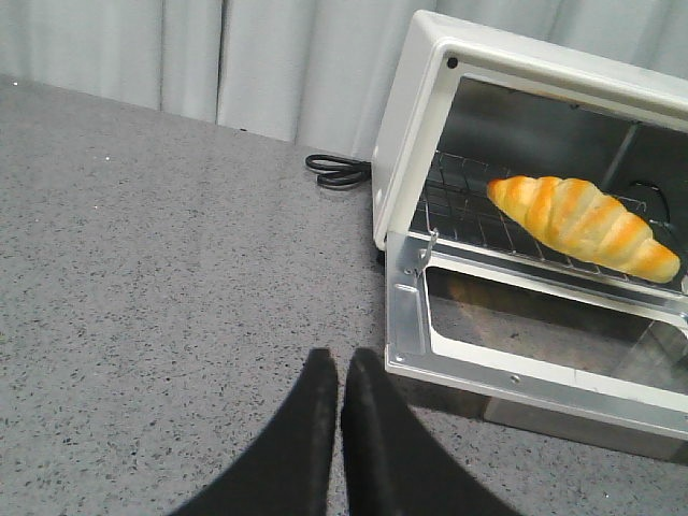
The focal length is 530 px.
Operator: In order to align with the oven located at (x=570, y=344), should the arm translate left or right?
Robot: right
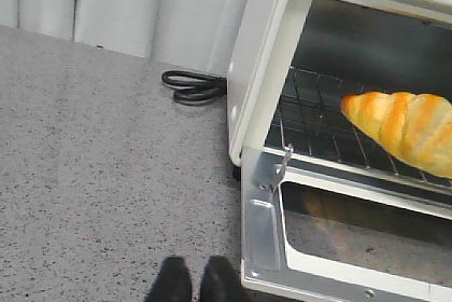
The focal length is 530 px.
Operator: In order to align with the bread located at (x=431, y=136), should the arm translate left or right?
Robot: right
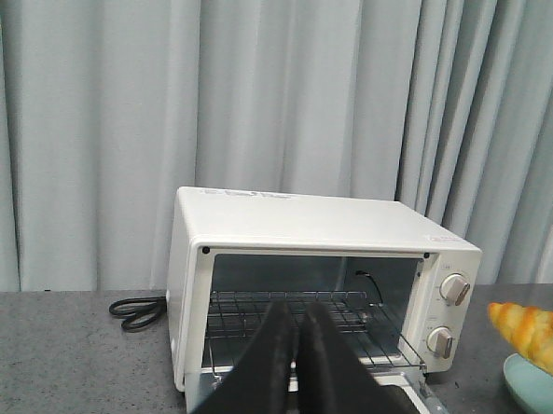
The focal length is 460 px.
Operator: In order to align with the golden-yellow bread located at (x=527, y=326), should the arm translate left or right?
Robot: right
